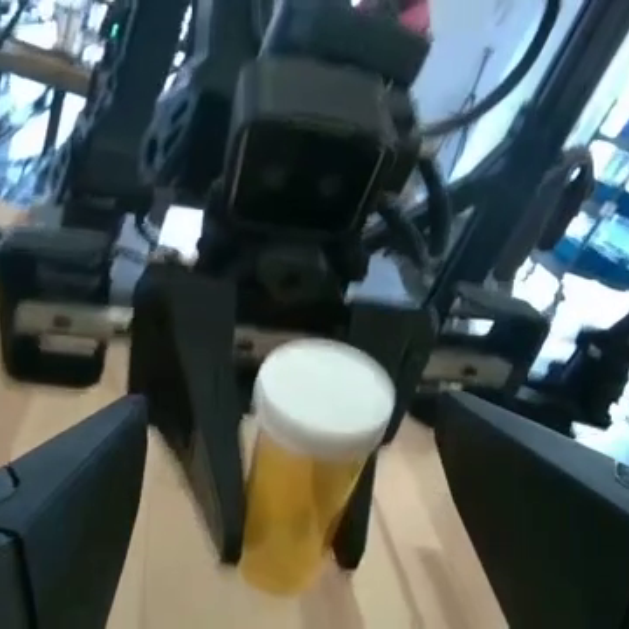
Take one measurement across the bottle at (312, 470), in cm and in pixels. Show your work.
Real size ≈ 2.1 cm
Opposite edges: (253, 443), (353, 489)
Apparent size = √((353 - 253)² + (489 - 443)²) = 110 px
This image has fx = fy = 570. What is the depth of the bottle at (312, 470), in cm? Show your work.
Distance from the camera = focal length · real size / apparent size = 570 · 2.1 / 110 = 10.9 cm
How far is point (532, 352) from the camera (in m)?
0.20
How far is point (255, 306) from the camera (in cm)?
19.0
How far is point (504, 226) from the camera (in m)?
0.53
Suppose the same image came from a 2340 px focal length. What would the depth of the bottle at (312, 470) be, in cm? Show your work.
Distance from the camera = focal length · real size / apparent size = 2340 · 2.1 / 110 = 44.7 cm
